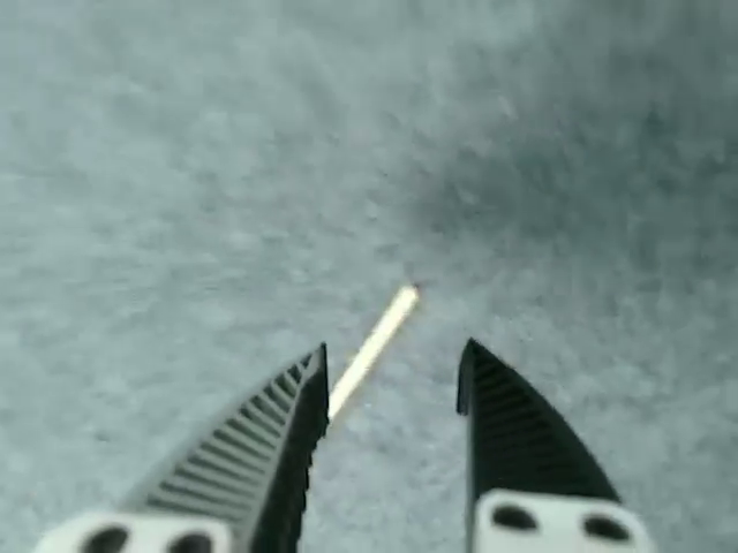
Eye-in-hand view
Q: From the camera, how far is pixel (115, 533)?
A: About 7.0 centimetres.
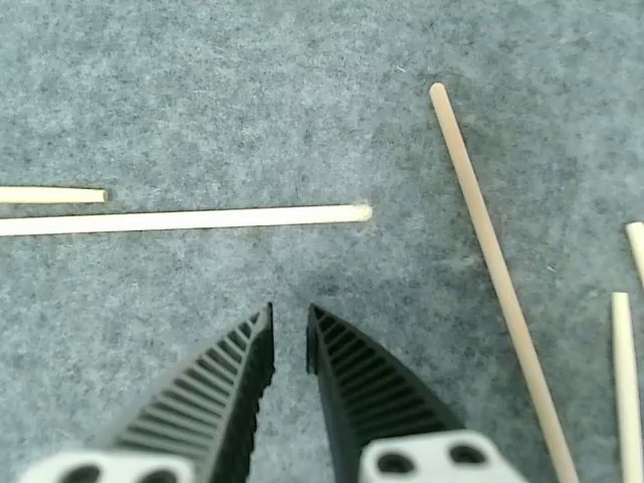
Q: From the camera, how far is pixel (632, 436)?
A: About 16.8 centimetres.
